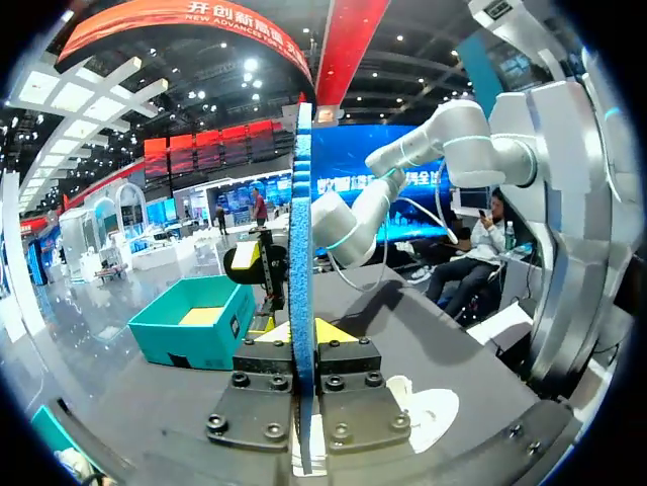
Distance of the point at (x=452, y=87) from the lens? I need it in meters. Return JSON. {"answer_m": 4.46}
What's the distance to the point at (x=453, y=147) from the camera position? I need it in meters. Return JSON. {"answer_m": 0.33}
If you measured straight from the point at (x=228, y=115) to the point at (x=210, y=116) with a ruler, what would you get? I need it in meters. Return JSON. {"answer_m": 0.64}
